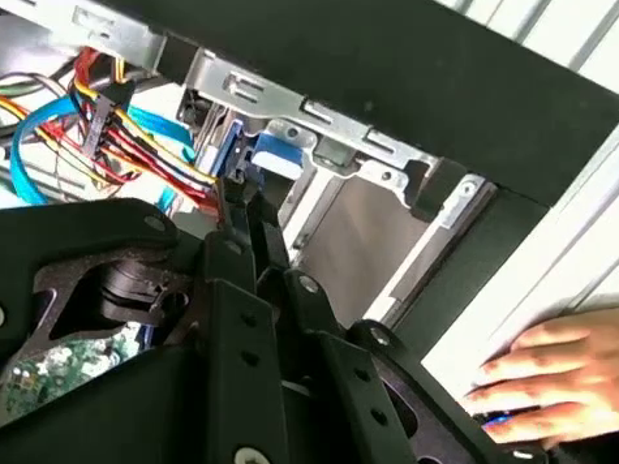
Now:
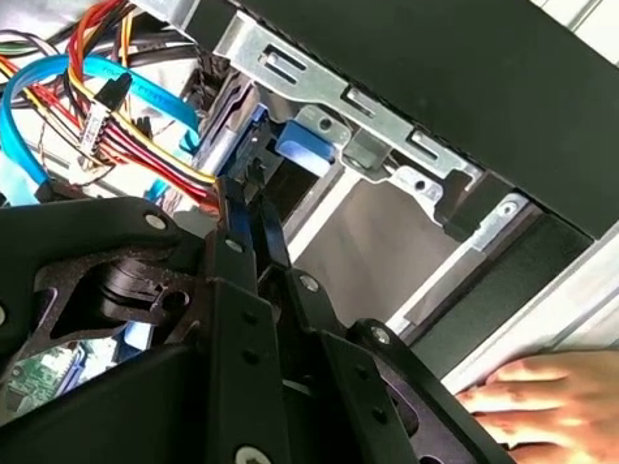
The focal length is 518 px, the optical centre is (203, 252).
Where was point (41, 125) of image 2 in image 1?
[54, 158]
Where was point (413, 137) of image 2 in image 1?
[369, 136]
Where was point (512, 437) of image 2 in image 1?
[535, 399]
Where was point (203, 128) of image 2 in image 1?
[199, 139]
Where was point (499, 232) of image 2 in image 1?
[463, 210]
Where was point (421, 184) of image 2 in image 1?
[387, 175]
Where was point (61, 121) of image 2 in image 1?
[72, 154]
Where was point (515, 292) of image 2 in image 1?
[485, 262]
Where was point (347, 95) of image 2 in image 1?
[304, 107]
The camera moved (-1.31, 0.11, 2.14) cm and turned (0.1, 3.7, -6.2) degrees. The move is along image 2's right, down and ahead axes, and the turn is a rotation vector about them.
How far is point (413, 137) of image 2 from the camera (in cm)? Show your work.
Same point in image 1: (369, 136)
Lens distortion: small
With the camera's turn undone = (369, 136) rotated by (-0.1, -3.7, 6.2) degrees = (344, 156)
Parallax in x = 344 - 413 = -69 px
Pixels from centre = 344 - 203 = 141 px
Depth = (focal length * move right - pixels from centre * move ahead) / parallax = (518 * (-1.31) - 141 * 2.14) / (-69) = (-678.58 - 301.74) / (-69) = -980.32 / (-69) = 14.2 cm
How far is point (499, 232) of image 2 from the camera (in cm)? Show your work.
Same point in image 1: (463, 210)
Lens distortion: small
With the camera's turn undone = (463, 210) rotated by (-0.1, -3.7, 6.2) degrees = (425, 238)
Parallax in x = 425 - 499 = -74 px
Pixels from centre = 425 - 203 = 222 px
Depth = (focal length * move right - pixels from centre * move ahead) / parallax = (518 * (-1.31) - 222 * 2.14) / (-74) = (-678.58 - 475.08) / (-74) = -1153.66 / (-74) = 15.6 cm
